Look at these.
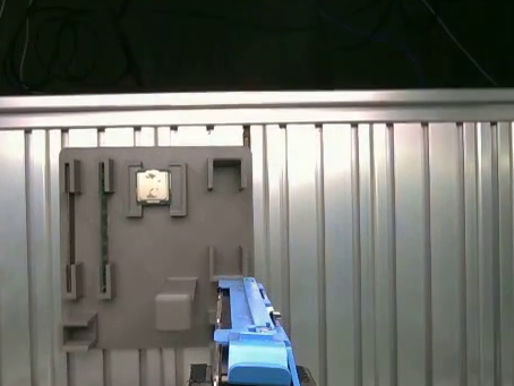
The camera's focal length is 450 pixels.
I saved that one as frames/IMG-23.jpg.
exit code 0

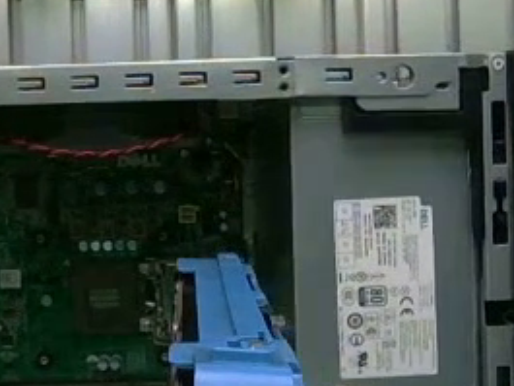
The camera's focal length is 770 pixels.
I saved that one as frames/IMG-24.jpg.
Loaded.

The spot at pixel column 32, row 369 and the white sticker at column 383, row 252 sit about 243 millimeters from each other.
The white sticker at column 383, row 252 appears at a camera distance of 339 millimeters.
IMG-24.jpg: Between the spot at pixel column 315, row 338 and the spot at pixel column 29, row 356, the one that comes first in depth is the spot at pixel column 315, row 338.
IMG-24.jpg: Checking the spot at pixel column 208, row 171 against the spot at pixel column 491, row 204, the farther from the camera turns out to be the spot at pixel column 208, row 171.
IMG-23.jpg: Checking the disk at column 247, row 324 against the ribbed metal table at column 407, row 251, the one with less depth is the disk.
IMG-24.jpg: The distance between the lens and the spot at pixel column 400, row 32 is 494 millimeters.
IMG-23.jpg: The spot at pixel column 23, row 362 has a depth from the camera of 466 millimeters.
